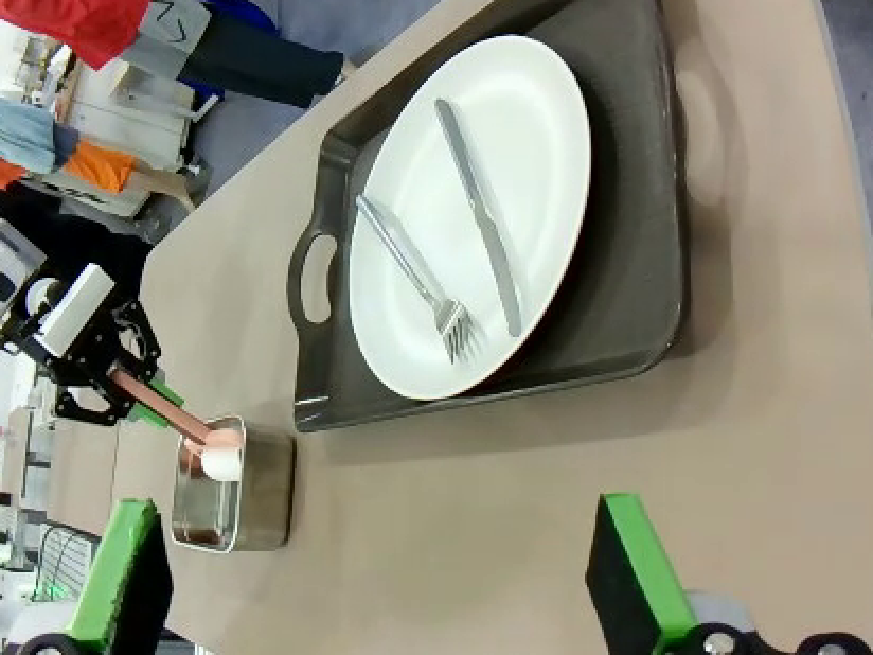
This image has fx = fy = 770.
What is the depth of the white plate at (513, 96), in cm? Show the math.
True size ~ 25.5 cm
Opposite edges: (403, 395), (535, 41)
Size in pixels = sqrt((535 - 403)**2 + (395 - 41)**2) = 378 px
Depth = focal length * true size / size in pixels = 770 * 25.5 / 378 = 51.9 cm
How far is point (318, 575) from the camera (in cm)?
60.8
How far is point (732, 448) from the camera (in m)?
0.333
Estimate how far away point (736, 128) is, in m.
0.366
